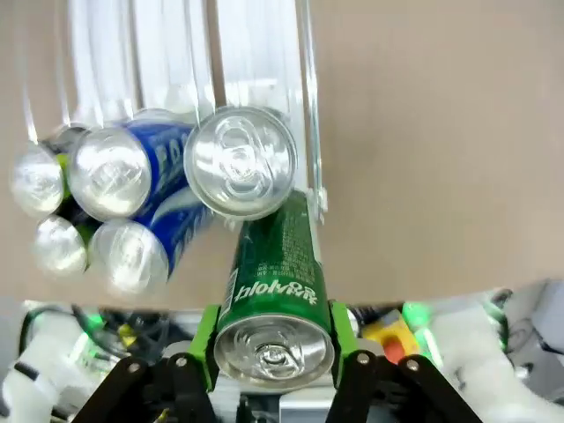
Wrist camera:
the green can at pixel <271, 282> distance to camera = 12.5 cm
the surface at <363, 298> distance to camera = 34.9 cm
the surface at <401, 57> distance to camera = 24.0 cm
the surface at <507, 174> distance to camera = 28.1 cm
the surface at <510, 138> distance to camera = 26.4 cm
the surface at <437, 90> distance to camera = 25.1 cm
